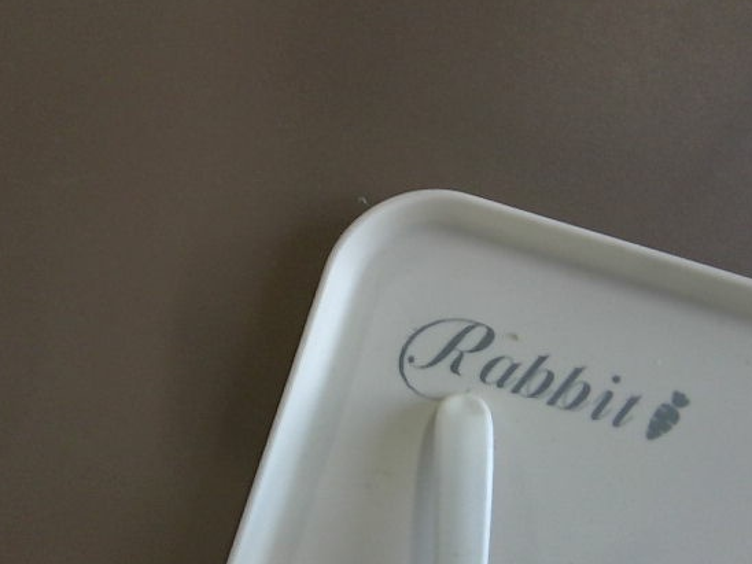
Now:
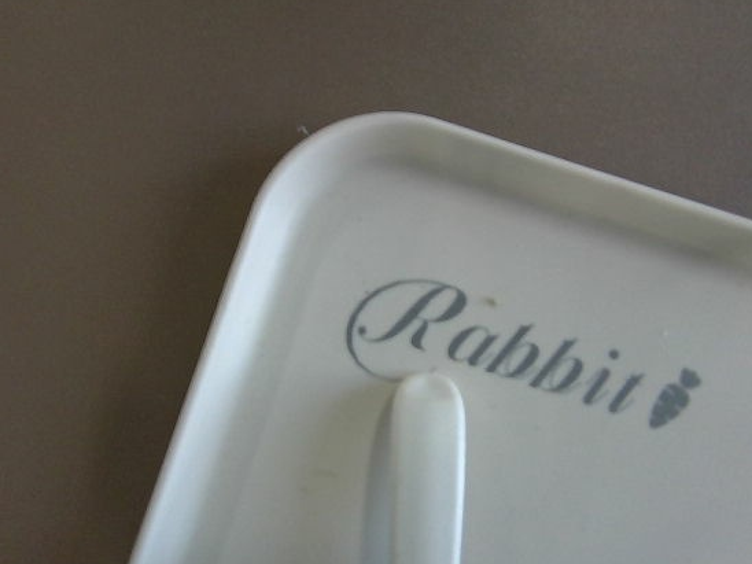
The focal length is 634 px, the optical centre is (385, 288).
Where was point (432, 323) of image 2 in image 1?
[467, 353]
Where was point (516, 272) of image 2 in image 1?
[535, 312]
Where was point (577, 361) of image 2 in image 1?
[585, 384]
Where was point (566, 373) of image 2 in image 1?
[576, 394]
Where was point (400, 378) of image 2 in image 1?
[441, 397]
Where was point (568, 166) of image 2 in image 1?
[575, 229]
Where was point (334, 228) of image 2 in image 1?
[388, 278]
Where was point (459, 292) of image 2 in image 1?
[488, 329]
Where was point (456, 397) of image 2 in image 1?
[486, 413]
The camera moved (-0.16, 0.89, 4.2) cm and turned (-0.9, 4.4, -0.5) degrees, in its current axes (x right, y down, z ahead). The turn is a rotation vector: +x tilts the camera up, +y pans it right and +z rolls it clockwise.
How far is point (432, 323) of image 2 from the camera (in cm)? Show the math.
Same point in image 1: (467, 353)
Lens distortion: small
With the camera's turn undone = (467, 353) rotated by (0.9, -4.4, 0.5) degrees = (417, 343)
Disparity in y = 343 - 323 = 20 px
Pixels from centre = 343 - 288 = 55 px
Depth = (focal length * move down - pixels from centre * move ahead) / disparity = (634 * 0.89 - 55 * 4.2) / 20 = (564.26 - 231) / 20 = 333.26 / 20 = 16.7 cm
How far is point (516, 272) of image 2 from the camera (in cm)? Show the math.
Same point in image 1: (535, 312)
Lens distortion: small
With the camera's turn undone = (535, 312) rotated by (0.9, -4.4, 0.5) degrees = (484, 303)
Disparity in x = 484 - 516 = -32 px
Pixels from centre = 484 - 385 = 99 px
Depth = (focal length * move right - pixels from centre * move ahead) / disparity = (634 * (-0.16) - 99 * 4.2) / (-32) = (-101.44 - 415.8) / (-32) = -517.24 / (-32) = 16.2 cm
